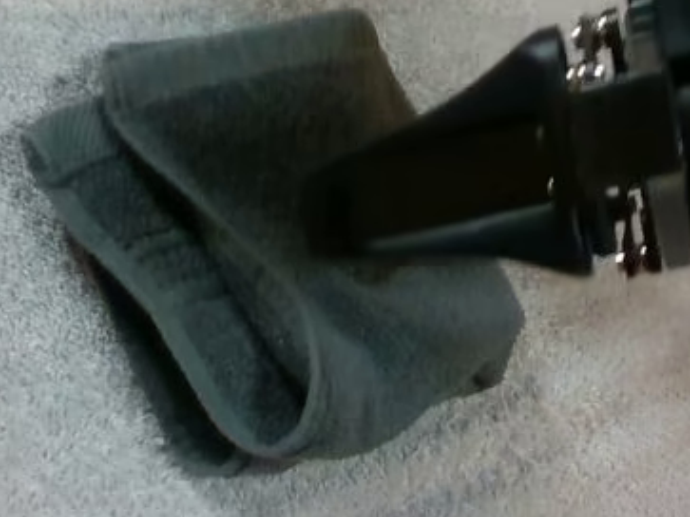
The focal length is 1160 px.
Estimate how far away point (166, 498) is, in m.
0.359
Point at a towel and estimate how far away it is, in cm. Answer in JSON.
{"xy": [225, 244], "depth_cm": 35.5}
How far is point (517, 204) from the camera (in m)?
0.251
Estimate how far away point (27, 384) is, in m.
0.343
